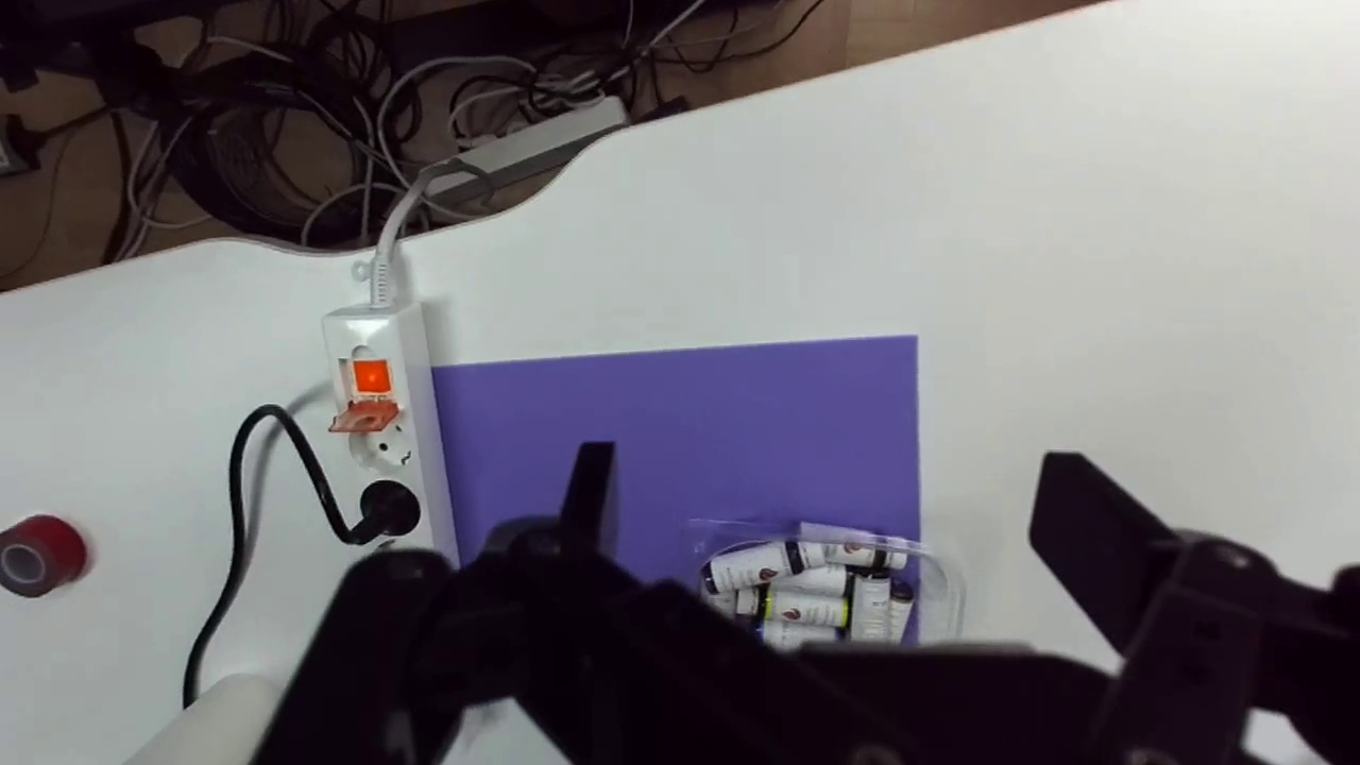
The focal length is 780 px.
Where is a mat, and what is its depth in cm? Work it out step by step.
Pixel: (681, 426)
Edge pixels: (451, 483), (918, 453)
Size in pixels = √((918 - 451)² + (483 - 453)²) = 468 px
Physical size ≈ 31.7 cm
Distance = focal length · physical size / size in pixels = 780 · 31.7 / 468 = 52.8 cm
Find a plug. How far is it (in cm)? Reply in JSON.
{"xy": [391, 508], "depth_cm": 48.5}
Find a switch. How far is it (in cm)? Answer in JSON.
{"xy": [373, 375], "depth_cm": 47.3}
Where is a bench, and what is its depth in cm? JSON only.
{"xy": [1064, 266], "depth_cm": 48.1}
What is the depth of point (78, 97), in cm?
115.8
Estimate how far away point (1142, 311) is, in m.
0.487
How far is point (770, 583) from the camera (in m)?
0.532
